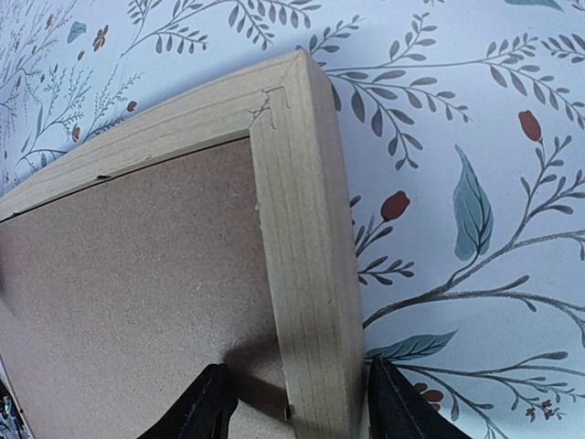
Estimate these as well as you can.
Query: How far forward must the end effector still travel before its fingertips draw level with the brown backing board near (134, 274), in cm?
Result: ~2.8 cm
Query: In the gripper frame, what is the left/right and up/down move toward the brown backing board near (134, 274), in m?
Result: left: 0.064 m and up: 0.021 m
